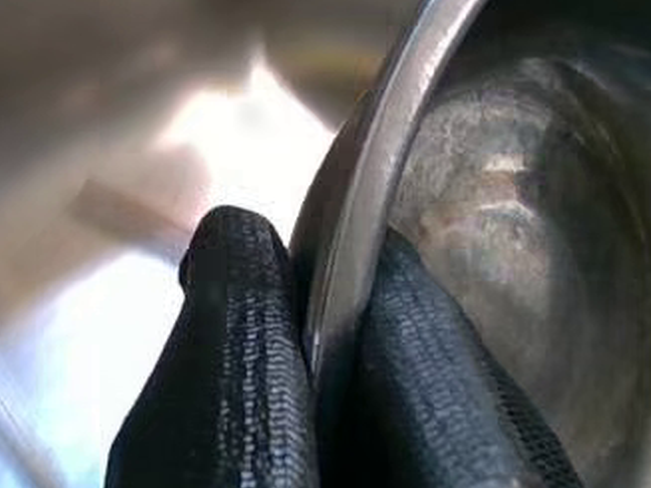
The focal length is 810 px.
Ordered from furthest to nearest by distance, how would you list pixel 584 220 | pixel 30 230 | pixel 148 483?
pixel 30 230 > pixel 584 220 > pixel 148 483

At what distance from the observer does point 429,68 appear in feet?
0.264

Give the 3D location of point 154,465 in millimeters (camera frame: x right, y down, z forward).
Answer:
(-13, 17, 61)

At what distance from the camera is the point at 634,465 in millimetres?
177

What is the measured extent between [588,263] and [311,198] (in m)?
0.094

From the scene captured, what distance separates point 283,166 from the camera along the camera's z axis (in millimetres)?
345

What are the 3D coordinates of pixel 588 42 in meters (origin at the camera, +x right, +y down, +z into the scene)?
(0.047, -0.036, 0.148)

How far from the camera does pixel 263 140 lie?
1.130 ft

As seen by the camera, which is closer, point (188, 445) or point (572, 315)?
point (188, 445)

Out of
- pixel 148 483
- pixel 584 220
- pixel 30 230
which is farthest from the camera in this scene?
pixel 30 230

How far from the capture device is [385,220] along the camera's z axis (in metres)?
0.078

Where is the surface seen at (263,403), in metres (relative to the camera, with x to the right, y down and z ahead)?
(-0.005, 0.012, 0.063)

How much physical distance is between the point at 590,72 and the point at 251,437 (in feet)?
0.382

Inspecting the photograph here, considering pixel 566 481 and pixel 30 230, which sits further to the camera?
pixel 30 230

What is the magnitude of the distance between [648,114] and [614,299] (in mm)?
37

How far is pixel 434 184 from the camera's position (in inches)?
5.42

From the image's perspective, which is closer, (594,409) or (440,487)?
(440,487)

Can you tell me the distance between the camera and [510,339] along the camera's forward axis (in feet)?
0.509

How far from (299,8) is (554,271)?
0.222 metres

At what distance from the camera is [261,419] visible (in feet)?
0.204

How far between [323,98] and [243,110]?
40mm

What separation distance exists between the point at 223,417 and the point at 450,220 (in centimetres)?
8.7

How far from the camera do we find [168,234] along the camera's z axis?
31.5 centimetres
